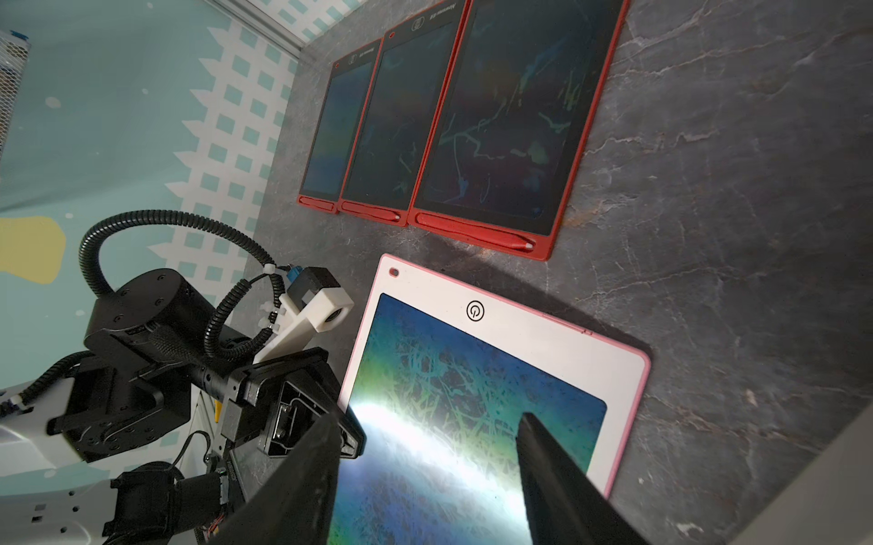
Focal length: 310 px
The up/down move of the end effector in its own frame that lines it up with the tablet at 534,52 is 0.119 m up.
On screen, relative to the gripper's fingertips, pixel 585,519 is lower.
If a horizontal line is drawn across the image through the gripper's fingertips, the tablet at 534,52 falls above it.
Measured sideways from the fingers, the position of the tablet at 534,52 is 0.077 m to the right.
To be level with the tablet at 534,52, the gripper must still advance 0.209 m.
